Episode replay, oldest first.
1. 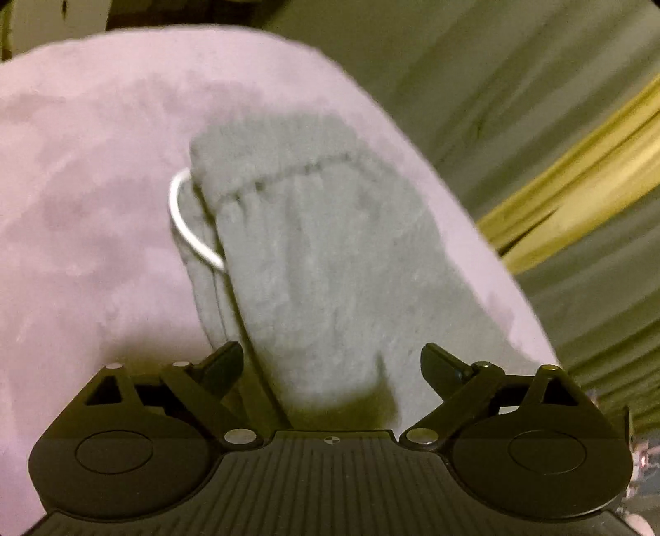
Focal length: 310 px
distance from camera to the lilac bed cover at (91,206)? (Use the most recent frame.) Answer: About 17.0 centimeters.
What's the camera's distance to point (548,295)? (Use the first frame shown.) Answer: That's 108.8 centimeters.
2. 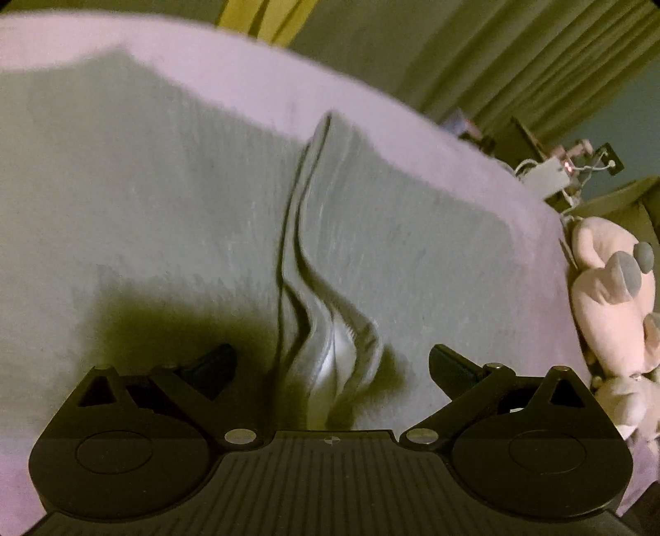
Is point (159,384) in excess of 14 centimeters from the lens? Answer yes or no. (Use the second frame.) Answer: no
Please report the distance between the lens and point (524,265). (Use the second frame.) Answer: It's about 41.4 centimeters away.
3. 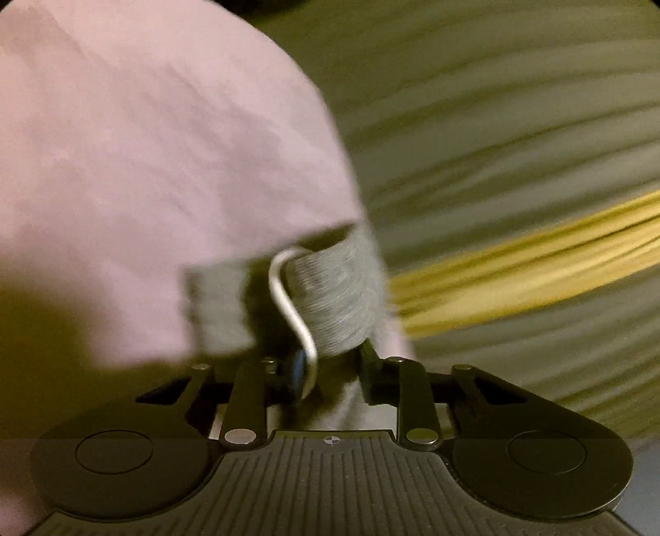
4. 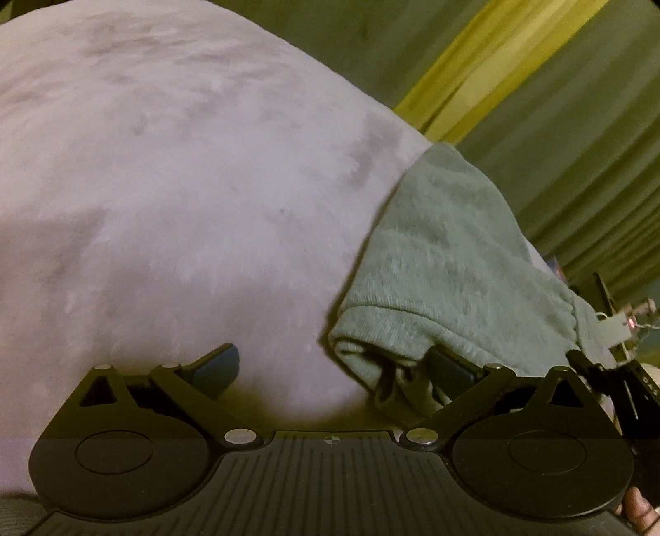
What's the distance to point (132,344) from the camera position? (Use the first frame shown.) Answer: About 15.4 centimeters from the camera.
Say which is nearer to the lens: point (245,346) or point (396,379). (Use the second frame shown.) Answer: The nearer one is point (245,346).
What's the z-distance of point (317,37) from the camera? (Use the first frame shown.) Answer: Looks like 116.0 centimeters.
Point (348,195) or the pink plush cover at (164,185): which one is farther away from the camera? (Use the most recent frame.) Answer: Point (348,195) lies farther out.
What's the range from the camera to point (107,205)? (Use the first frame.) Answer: Depth: 17.8 centimeters.
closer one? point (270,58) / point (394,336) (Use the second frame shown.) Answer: Point (394,336) is nearer the lens.
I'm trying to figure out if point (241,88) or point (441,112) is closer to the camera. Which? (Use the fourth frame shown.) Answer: Point (241,88) is the nearer one.
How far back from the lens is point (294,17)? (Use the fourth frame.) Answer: About 91.6 centimeters from the camera.
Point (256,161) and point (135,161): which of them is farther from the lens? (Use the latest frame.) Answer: I think point (256,161).
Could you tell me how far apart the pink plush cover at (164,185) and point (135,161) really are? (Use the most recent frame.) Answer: 3.4 centimeters or so.
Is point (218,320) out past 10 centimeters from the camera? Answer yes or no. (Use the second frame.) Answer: yes
